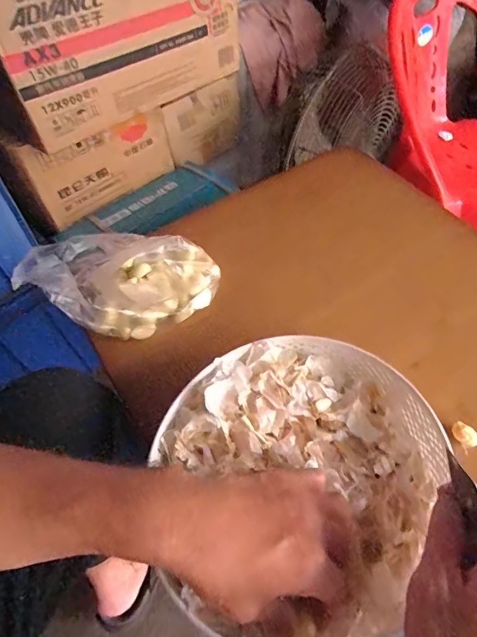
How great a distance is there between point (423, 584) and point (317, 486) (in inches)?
3.96

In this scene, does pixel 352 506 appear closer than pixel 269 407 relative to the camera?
Yes

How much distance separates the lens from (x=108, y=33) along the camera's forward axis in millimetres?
584

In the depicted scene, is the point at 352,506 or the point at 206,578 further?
the point at 352,506

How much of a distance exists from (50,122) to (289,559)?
0.62 metres

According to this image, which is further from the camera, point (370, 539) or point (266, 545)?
point (370, 539)

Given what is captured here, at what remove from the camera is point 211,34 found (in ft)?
2.19

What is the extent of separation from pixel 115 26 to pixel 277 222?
338mm

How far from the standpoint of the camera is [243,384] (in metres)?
0.37

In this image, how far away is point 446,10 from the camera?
0.85 metres

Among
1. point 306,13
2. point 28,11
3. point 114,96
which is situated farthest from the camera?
point 306,13

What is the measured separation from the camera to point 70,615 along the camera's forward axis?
0.75 m

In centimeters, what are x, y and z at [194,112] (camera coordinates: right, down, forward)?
(-8.5, -42.1, 87.3)

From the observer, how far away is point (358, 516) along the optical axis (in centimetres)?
33.2

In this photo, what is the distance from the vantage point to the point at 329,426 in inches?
15.03

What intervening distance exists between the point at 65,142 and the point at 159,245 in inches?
11.64

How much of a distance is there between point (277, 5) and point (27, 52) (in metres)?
0.88

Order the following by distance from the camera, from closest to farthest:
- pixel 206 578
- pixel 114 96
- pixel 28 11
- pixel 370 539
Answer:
1. pixel 206 578
2. pixel 370 539
3. pixel 28 11
4. pixel 114 96

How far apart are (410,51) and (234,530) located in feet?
3.20

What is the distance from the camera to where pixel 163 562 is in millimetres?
256

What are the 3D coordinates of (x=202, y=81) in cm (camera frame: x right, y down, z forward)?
(-5.7, -40.1, 71.9)

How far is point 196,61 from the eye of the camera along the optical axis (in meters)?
0.68

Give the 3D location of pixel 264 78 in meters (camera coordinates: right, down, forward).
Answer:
(0.069, -0.604, 1.054)
